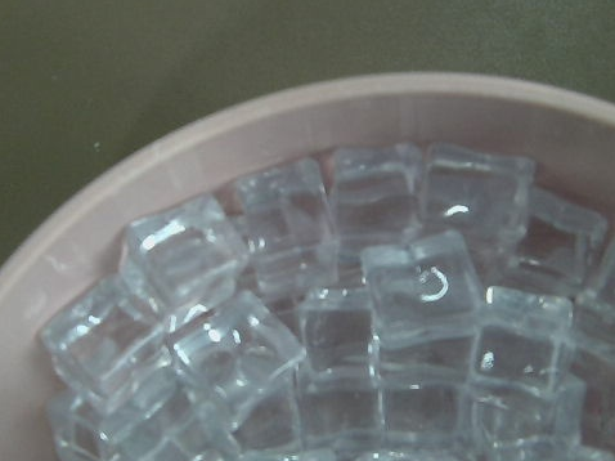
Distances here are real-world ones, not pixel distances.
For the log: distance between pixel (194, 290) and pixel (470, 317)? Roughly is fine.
The distance is about 3 inches.
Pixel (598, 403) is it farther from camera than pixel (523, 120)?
Yes.
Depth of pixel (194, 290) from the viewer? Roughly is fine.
Looks like 6 inches.
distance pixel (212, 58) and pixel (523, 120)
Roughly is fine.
That's roughly 5 inches.
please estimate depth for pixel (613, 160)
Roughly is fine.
It's roughly 5 inches from the lens.
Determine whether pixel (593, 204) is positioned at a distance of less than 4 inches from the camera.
No.
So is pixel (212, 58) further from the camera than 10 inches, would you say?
No.
